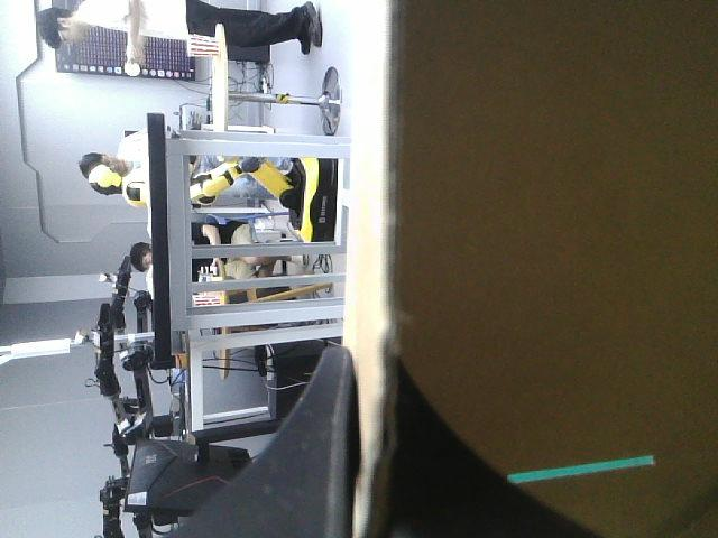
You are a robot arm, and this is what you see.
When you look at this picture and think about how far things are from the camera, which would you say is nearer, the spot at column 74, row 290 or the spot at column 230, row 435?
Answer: Of the spot at column 74, row 290 and the spot at column 230, row 435, the shallower in depth is the spot at column 230, row 435.
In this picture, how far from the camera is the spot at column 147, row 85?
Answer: The spot at column 147, row 85 is at a depth of 4.19 m.
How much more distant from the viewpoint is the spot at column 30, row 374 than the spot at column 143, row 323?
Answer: Along the optical axis, the spot at column 30, row 374 is offset behind the spot at column 143, row 323 by 1.91 m.
